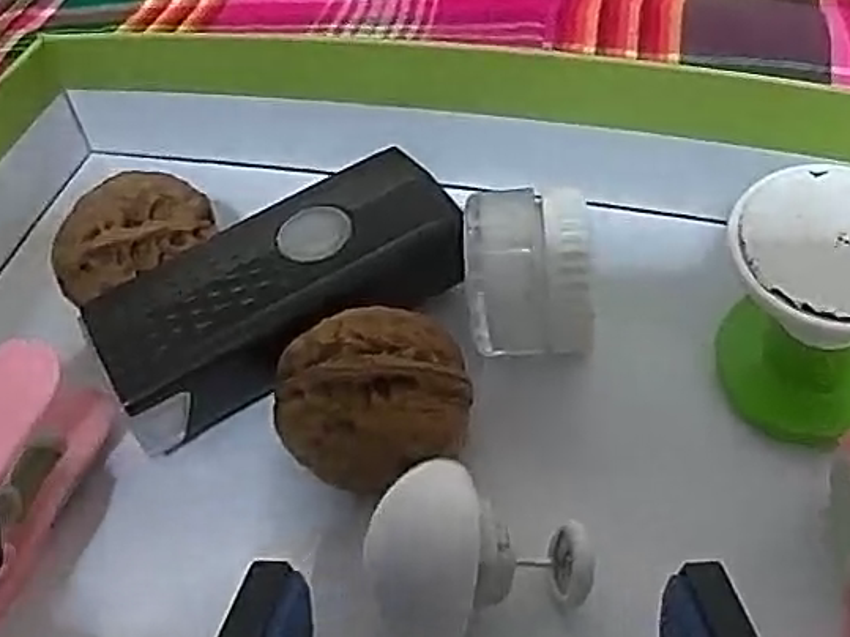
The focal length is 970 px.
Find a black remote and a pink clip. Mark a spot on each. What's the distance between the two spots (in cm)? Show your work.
Black remote: at (190, 344), depth ≈ 14.7 cm
Pink clip: at (14, 435), depth ≈ 13.7 cm
Offset across the image ≈ 3.0 cm
Depth offset = 14.7 - 13.7 = 1.0 cm
Straight-line distance = √(offset across the image² + depth offset²) = √(3.0² + 1.0²) = 3.2 cm
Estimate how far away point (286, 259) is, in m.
0.156
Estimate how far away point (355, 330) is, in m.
0.143
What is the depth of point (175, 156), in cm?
21.0
